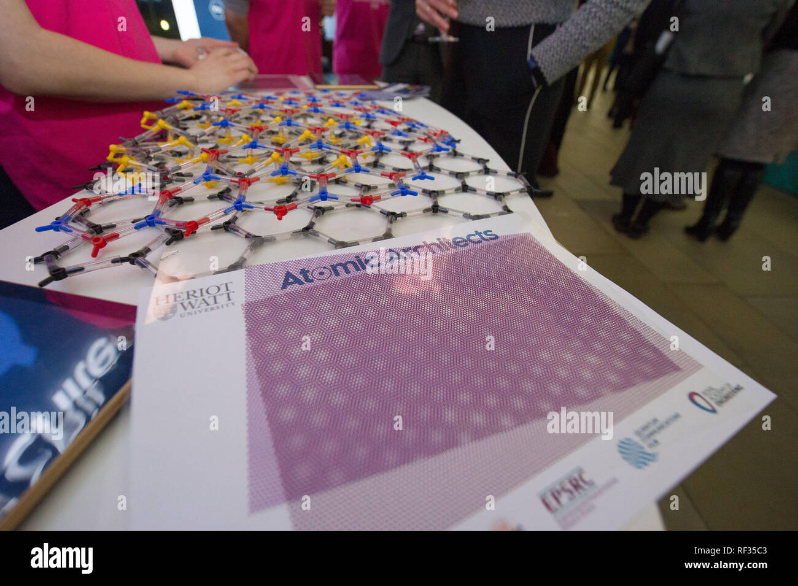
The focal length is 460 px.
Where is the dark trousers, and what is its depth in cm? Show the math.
Position in the image: (502, 92)
Endpoints: (470, 26), (534, 181)
Size in pixels = sqrt((534 - 470)^2 + (181 - 26)^2) = 168 px
Actual size: about 75.0 cm
Distance from the camera = focal length * actual size / size in pixels = 460 * 75.0 / 168 = 205.4 cm
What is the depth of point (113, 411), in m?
0.83
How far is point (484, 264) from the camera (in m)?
1.07
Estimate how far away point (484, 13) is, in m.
1.91
